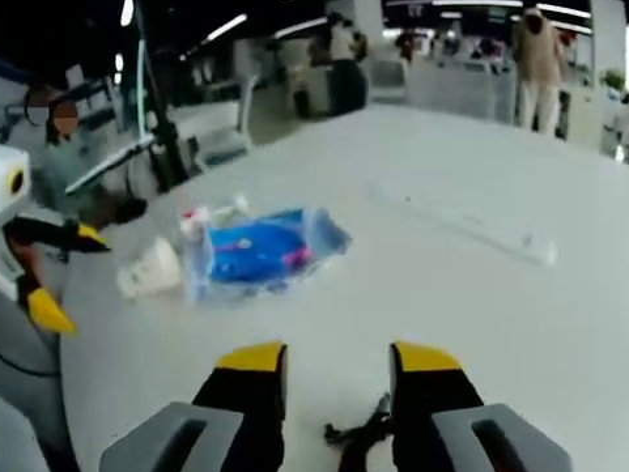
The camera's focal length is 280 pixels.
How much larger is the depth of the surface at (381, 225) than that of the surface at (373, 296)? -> 0.094 meters
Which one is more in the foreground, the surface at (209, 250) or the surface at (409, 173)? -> the surface at (209, 250)
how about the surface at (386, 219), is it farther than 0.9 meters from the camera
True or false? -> false
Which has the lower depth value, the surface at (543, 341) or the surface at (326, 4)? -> the surface at (543, 341)
